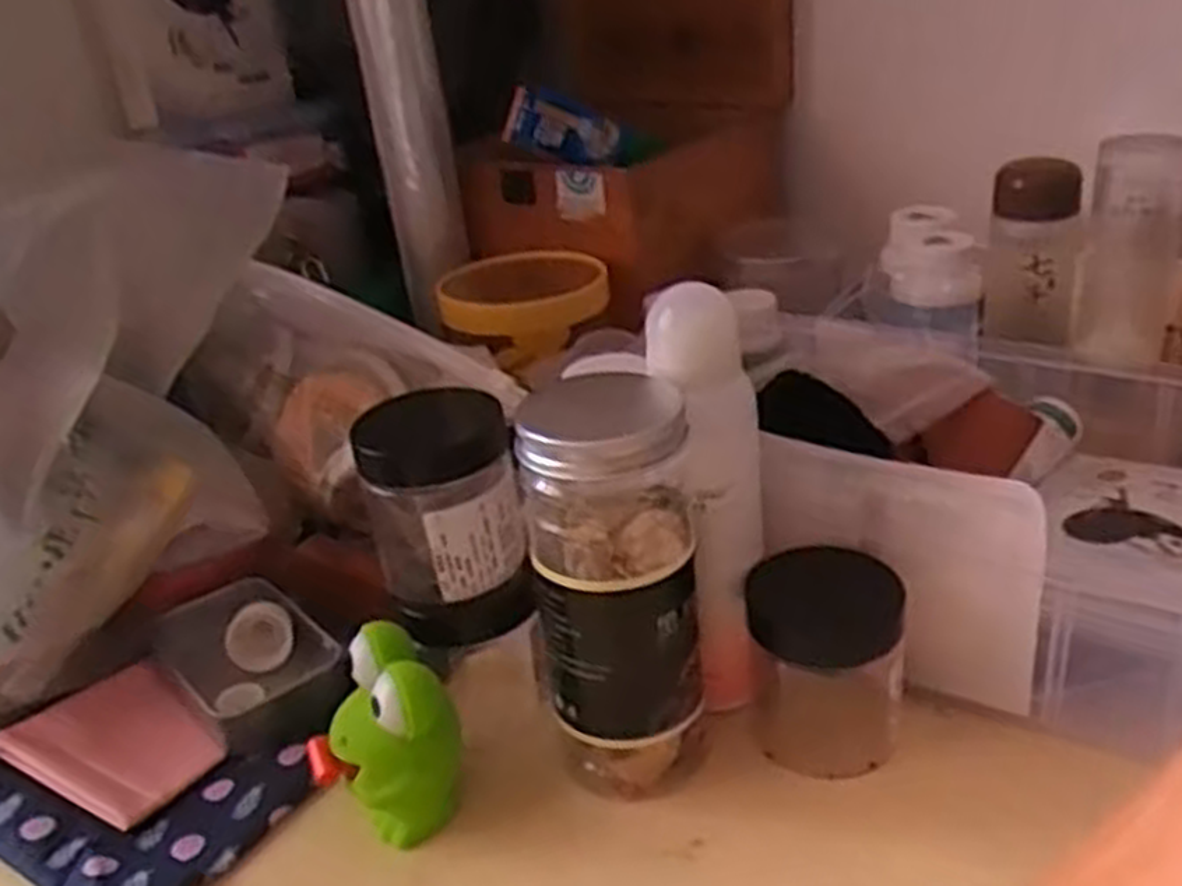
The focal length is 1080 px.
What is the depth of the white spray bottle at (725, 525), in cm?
40.8
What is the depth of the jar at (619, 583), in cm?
39.9
